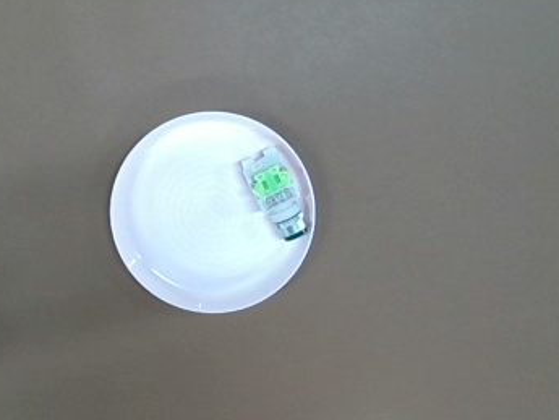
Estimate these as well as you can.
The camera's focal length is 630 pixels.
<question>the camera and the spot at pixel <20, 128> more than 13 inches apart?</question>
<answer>Yes.</answer>
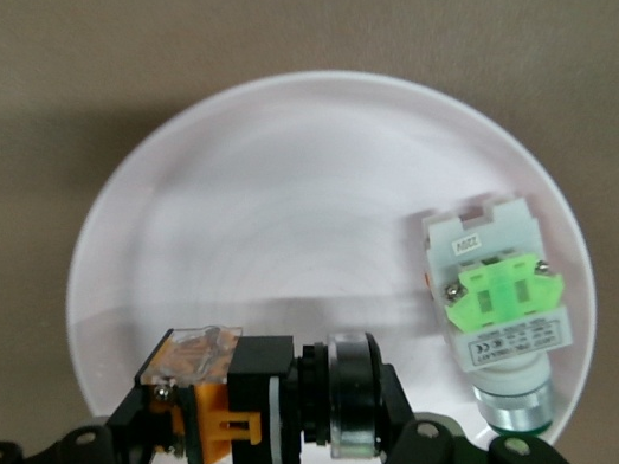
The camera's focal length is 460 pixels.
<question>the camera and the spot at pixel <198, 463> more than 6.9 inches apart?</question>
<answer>No.</answer>
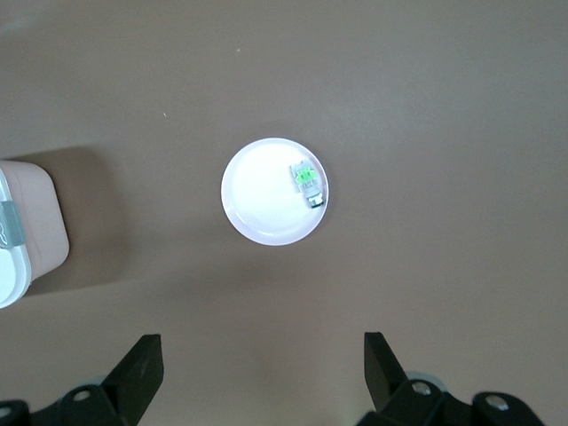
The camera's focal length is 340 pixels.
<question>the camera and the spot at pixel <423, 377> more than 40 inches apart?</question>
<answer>No.</answer>
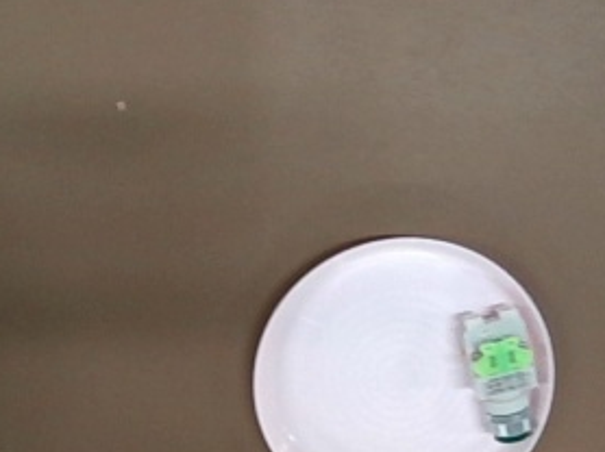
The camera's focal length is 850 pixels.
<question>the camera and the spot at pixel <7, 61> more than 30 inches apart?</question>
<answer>No.</answer>
